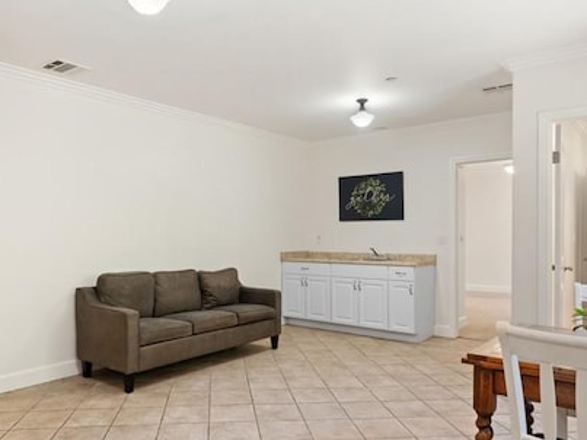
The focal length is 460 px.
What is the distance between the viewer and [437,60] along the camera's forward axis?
366 centimetres

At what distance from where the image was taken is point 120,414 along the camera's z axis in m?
2.99

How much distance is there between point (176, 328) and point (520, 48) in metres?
3.33

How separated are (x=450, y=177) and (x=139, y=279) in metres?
3.75

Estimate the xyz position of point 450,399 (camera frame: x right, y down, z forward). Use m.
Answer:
(1.14, 1.33, 3.46)

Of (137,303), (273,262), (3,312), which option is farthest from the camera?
(273,262)

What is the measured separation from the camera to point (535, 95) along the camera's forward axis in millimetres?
3697

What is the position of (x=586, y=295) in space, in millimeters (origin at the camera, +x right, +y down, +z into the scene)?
(1557, 409, 2626)

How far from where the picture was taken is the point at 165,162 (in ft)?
15.6

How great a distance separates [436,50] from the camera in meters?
3.45

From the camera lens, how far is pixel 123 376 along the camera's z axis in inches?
147

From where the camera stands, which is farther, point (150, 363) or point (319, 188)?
point (319, 188)

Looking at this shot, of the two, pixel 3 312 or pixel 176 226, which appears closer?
pixel 3 312

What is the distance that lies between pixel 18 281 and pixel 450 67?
12.5 ft

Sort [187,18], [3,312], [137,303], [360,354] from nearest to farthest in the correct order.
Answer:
[187,18] < [3,312] < [137,303] < [360,354]

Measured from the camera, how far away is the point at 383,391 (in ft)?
11.9

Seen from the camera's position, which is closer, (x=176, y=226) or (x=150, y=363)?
(x=150, y=363)

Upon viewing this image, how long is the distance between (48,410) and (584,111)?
431 cm

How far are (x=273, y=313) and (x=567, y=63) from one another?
325 centimetres

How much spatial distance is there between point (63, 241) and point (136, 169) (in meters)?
1.03

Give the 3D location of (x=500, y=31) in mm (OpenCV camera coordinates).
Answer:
(1319, -1211, 3183)

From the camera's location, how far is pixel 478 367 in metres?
1.88

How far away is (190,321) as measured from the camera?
3.92 meters
